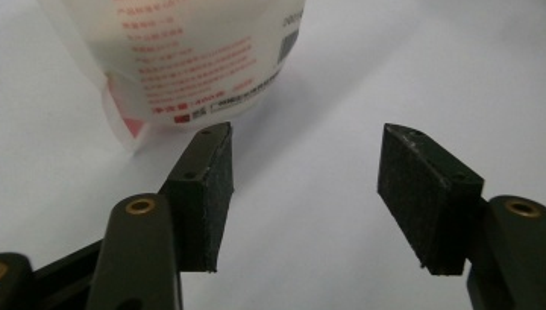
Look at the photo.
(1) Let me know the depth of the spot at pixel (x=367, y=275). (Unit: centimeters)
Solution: roughly 18cm
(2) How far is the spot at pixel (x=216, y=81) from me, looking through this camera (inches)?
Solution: roughly 6in
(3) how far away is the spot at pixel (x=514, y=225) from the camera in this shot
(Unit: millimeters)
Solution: roughly 64mm
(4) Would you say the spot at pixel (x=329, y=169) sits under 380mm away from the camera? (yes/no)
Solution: yes
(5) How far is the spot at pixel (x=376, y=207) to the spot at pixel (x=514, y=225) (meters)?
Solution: roughly 0.13m
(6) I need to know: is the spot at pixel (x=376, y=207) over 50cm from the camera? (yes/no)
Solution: no
